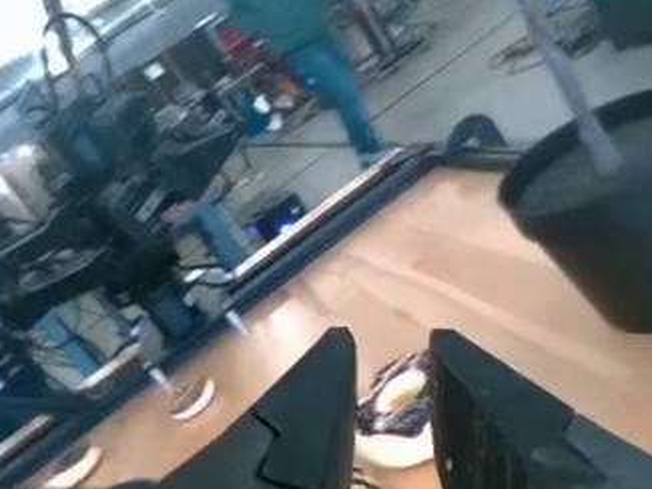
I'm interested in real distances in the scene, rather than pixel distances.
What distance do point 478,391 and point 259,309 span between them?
0.668 meters

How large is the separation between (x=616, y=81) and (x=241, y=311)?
7.960ft

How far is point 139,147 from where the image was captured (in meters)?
0.635

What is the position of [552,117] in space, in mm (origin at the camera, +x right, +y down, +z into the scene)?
(1016, -569, 2900)

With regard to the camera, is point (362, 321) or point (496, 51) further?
point (496, 51)

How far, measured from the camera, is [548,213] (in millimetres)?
328

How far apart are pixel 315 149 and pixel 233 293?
307.0 cm

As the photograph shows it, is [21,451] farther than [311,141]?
No

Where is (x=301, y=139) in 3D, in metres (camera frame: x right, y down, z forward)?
(-0.137, -0.610, 3.798)

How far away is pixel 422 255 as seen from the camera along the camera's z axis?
1.991 feet

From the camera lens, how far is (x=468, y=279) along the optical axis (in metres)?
0.519

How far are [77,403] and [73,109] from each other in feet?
1.082

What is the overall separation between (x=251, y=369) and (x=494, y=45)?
3851 mm

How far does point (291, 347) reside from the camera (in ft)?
1.995

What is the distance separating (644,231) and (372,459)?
7.78 inches

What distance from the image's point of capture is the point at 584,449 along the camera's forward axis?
0.214ft

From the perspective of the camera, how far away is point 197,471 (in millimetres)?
61

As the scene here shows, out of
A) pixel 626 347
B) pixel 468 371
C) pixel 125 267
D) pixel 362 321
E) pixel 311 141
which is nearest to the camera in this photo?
pixel 468 371

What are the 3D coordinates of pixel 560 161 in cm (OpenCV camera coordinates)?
(14.1, -5.0, 38.8)

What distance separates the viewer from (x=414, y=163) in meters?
0.807

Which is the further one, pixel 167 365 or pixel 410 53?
pixel 410 53

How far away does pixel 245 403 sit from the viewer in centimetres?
56.0

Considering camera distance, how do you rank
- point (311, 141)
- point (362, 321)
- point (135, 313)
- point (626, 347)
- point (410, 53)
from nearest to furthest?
point (626, 347)
point (362, 321)
point (135, 313)
point (311, 141)
point (410, 53)
